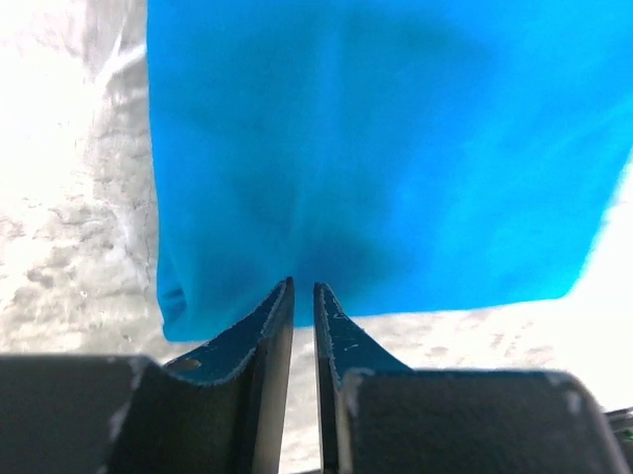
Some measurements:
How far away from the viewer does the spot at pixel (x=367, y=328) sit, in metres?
0.210 metres

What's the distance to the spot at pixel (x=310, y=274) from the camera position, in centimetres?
17.5 centimetres

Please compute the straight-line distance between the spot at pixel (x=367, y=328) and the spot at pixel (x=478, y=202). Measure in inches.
3.3 inches

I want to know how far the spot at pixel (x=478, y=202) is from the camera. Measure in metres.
0.185 metres

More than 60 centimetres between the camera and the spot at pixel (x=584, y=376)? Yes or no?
no

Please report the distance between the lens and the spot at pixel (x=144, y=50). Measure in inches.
4.5 inches

